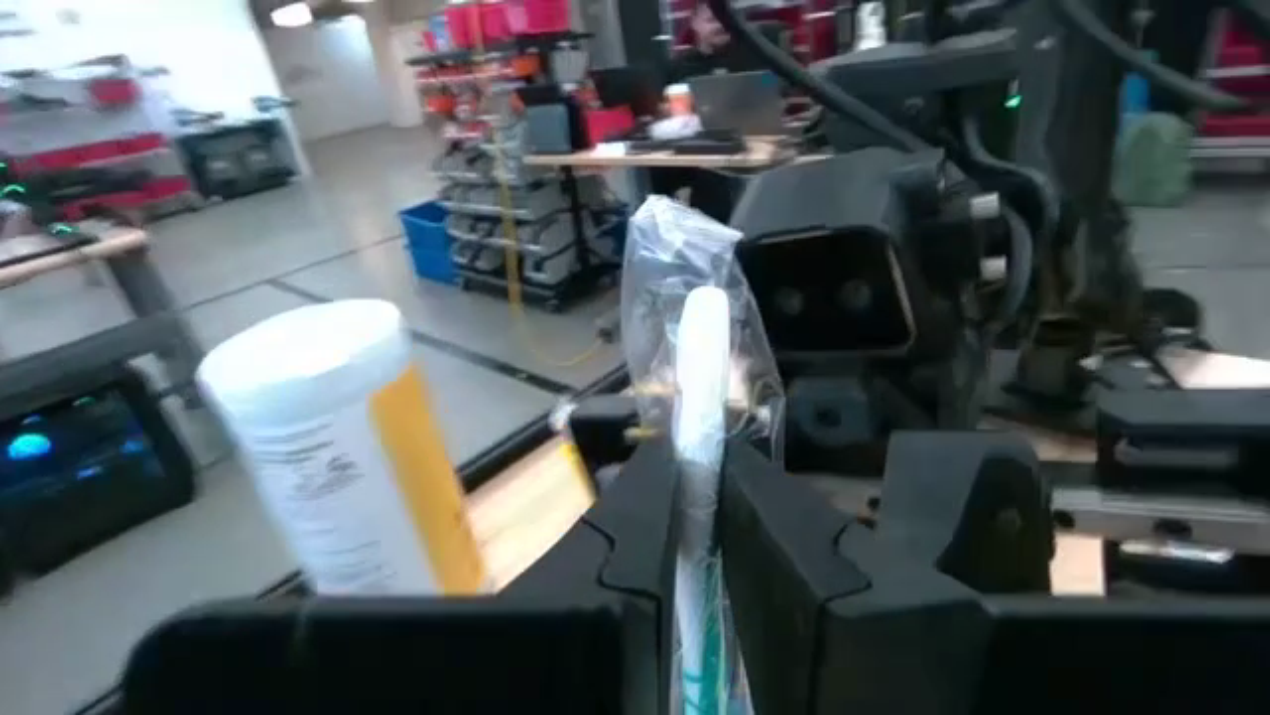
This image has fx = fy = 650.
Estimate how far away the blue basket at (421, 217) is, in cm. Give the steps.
True size ≈ 48.8 cm
Edges: (421, 206), (440, 281)
Size in the image = √((440 − 421)² + (281 − 206)²) = 77 px
Depth = focal length × true size ÷ size in the image = 650 × 48.8 ÷ 77 = 411.9 cm
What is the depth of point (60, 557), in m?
1.98
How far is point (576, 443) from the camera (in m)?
0.21
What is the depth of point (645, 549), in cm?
6.9
